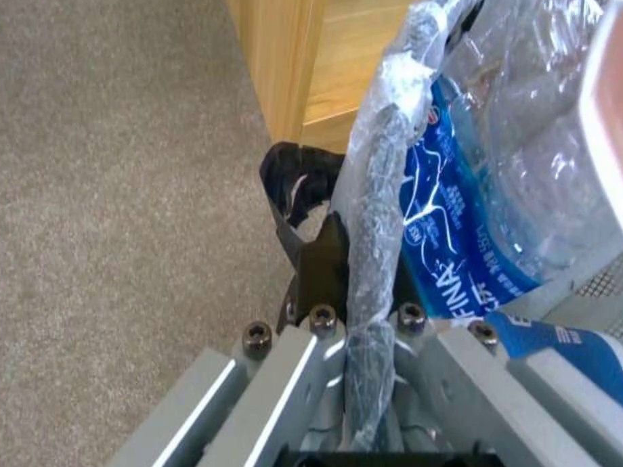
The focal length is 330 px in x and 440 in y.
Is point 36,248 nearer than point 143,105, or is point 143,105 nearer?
point 36,248

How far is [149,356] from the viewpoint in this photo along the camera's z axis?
0.396 m

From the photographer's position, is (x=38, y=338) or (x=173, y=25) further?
(x=173, y=25)

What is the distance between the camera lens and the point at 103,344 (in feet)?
1.282

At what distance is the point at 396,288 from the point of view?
0.111 m

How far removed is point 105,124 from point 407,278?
20.10 inches

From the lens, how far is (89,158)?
0.459 metres

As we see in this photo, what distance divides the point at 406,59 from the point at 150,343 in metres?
0.391

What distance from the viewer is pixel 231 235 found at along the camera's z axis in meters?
0.463

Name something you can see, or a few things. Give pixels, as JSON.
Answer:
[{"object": "blue label", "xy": [457, 223]}]

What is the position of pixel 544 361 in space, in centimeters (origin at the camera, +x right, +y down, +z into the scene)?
(5.7, 2.3, 7.9)

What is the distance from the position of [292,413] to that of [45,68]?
0.609 metres

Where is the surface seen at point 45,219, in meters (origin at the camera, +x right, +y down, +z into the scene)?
(-0.342, -0.013, 0.422)

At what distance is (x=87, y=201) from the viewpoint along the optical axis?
44.0cm

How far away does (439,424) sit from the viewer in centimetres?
8.7

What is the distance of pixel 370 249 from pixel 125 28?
59.8 cm

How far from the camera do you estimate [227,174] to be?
19.33 inches
